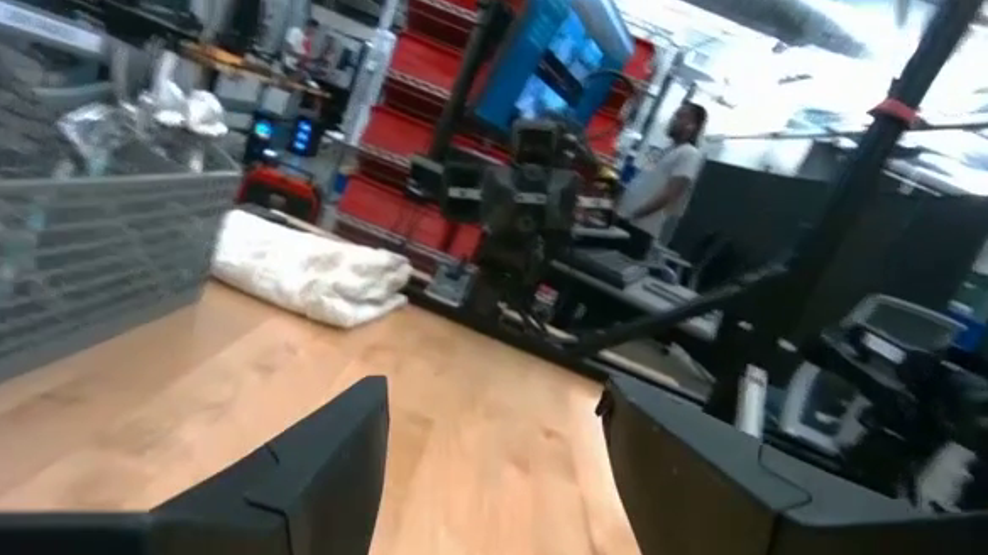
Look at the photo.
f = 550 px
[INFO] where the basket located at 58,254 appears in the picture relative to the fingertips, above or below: above
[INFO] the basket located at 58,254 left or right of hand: left
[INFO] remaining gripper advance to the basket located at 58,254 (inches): 8.6
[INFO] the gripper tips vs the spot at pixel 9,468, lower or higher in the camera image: higher
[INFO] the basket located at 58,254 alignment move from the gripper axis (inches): left by 9.6, down by 1.0
